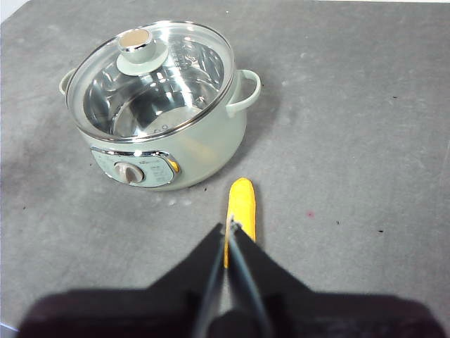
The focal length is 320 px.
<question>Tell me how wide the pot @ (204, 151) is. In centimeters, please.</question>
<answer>Side to side, the width of the pot @ (204, 151) is about 23.9 cm.</answer>
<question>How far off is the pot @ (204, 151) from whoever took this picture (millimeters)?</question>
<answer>The range from the camera to the pot @ (204, 151) is 418 mm.</answer>
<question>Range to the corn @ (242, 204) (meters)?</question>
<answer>The estimated depth of the corn @ (242, 204) from the camera is 0.418 m.</answer>
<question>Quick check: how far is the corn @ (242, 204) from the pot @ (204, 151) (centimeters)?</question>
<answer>In the real scene, the corn @ (242, 204) and the pot @ (204, 151) are separated by 8.7 cm, point to point.</answer>
